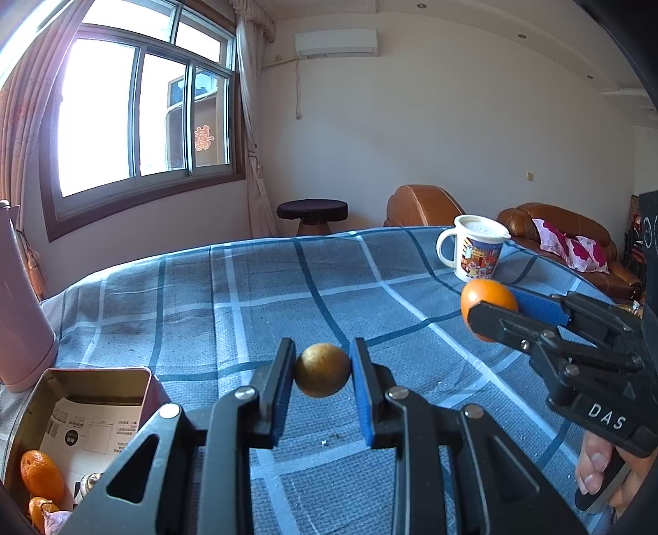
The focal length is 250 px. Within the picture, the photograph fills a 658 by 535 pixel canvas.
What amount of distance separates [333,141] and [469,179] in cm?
139.5

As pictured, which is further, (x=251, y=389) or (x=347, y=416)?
(x=347, y=416)

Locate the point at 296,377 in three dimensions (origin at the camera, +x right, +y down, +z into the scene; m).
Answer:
(-0.011, 0.043, 0.107)

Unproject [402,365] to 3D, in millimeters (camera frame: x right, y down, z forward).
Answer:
(77, 80, 222)

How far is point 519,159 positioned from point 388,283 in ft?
9.073

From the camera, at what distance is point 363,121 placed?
2.001 metres

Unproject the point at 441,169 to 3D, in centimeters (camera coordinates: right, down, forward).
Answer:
(115.5, -108.5, 206.3)

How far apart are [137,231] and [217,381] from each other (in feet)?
4.109

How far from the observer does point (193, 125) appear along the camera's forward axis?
134.7cm

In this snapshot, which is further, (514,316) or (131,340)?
(131,340)

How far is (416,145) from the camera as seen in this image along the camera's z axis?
79.32 inches

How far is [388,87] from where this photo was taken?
1.794m

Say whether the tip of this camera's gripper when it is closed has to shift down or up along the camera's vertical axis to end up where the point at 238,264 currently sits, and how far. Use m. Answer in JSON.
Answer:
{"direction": "up", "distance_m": 0.059}

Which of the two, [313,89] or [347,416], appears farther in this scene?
[313,89]

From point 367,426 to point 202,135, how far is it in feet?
7.343

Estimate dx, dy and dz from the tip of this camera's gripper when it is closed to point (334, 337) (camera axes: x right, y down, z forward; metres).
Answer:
(0.014, 0.025, 0.135)

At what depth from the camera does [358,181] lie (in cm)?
227.1

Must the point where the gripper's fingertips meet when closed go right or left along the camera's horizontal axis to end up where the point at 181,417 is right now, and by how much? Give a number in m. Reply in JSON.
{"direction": "left", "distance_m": 0.045}

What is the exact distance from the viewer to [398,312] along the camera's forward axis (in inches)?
11.87

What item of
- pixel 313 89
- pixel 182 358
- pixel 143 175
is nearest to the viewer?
pixel 182 358

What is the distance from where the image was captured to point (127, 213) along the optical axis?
37.31 inches

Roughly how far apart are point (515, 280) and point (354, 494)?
1.362 feet

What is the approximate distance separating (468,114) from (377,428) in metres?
2.769

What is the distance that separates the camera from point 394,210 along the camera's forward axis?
171.7 cm

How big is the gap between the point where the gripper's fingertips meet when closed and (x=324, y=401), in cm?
8.3

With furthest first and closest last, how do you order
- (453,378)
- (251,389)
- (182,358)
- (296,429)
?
1. (182,358)
2. (453,378)
3. (296,429)
4. (251,389)

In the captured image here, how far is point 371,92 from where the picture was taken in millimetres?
1850
